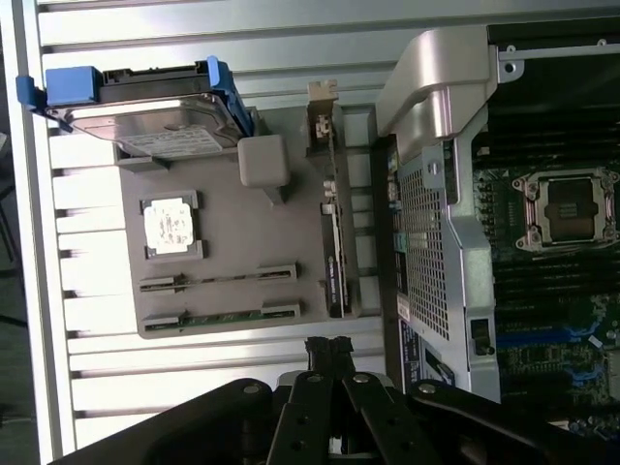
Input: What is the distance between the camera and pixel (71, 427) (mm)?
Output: 375 millimeters
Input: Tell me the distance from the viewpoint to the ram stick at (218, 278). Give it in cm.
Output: 36.2 centimeters
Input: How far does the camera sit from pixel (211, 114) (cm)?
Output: 24.1 centimeters
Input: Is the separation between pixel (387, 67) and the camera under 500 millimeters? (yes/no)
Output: yes
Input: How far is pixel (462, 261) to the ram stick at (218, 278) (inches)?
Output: 9.1 inches
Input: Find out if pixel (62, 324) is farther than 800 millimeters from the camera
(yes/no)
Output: no
